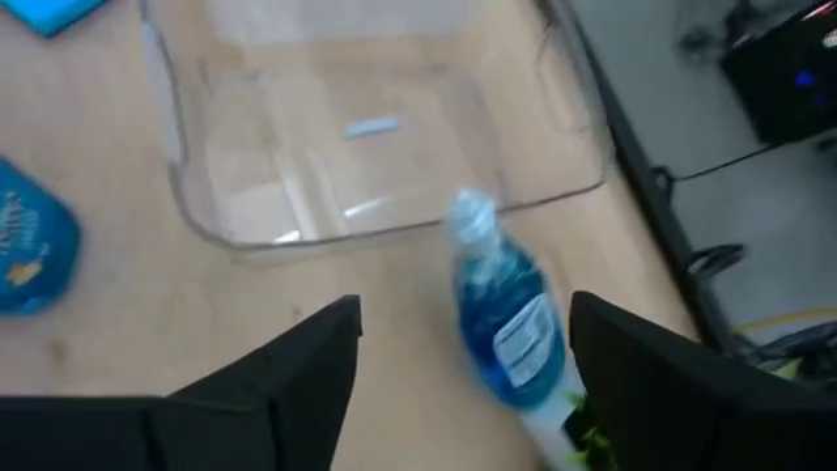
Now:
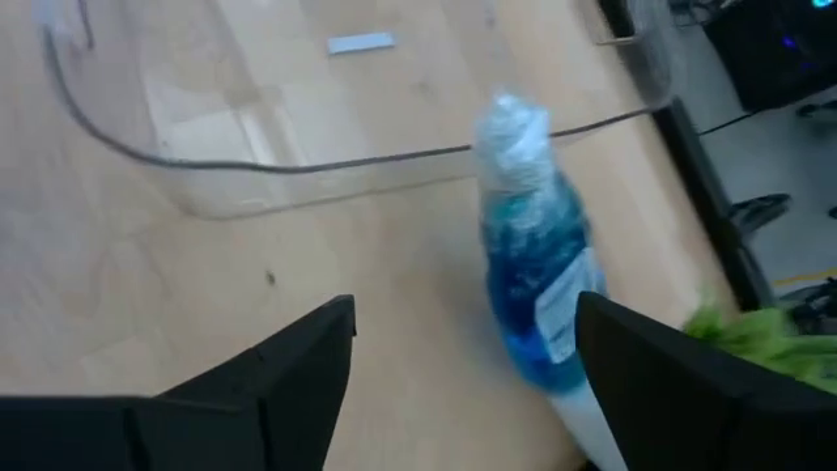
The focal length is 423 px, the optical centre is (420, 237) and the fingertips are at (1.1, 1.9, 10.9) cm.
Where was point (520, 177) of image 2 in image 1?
[476, 246]
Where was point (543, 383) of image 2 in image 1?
[511, 402]
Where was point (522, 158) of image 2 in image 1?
[476, 234]
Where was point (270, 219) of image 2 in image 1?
[297, 266]
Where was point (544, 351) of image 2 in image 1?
[506, 376]
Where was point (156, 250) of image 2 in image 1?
[212, 288]
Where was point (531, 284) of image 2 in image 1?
[491, 323]
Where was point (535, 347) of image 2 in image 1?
[499, 372]
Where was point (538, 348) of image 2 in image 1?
[501, 373]
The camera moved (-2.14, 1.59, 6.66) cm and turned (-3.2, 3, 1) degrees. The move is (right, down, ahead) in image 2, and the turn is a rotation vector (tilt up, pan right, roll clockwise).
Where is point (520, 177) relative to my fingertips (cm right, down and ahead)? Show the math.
In image 1: (476, 246)
Lens distortion: small
Corrected for the turn = (476, 246) rotated by (3.2, -3, -1) degrees = (454, 222)
Disparity in x = 454 - 520 = -66 px
Pixels from centre = 454 - 420 = 34 px
Depth = (focal length × move right - pixels from centre × move ahead) / disparity = (423 × (-2.14) - 34 × 6.66) / (-66) = (-905.22 - 226.44) / (-66) = -1131.66 / (-66) = 17.1 cm
Right of the camera = (x - centre x) × depth / focal length = (520 - 420) × 17.1 / 423 = 4.0 cm
Down from the camera = (y - centre y) × depth / focal length = (177 - 237) × 17.1 / 423 = -2.4 cm
Offset = (right, down, depth) - fingertips = (4.0, -2.4, 17.1) - (1.1, 1.9, 10.9) = (2.9, -4.3, 6.2) cm
Between the fingers? no
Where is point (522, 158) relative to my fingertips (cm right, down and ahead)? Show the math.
In image 1: (476, 234)
Lens distortion: small
Corrected for the turn = (476, 234) rotated by (3.2, -3, -1) degrees = (453, 210)
Disparity in x = 453 - 522 = -69 px
Pixels from centre = 453 - 420 = 33 px
Depth = (focal length × move right - pixels from centre × move ahead) / disparity = (423 × (-2.14) - 33 × 6.66) / (-69) = (-905.22 - 219.78) / (-69) = -1125 / (-69) = 16.3 cm
Right of the camera = (x - centre x) × depth / focal length = (522 - 420) × 16.3 / 423 = 3.9 cm
Down from the camera = (y - centre y) × depth / focal length = (158 - 237) × 16.3 / 423 = -3.0 cm
Offset = (right, down, depth) - fingertips = (3.9, -3.0, 16.3) - (1.1, 1.9, 10.9) = (2.8, -4.9, 5.4) cm
Between the fingers? no
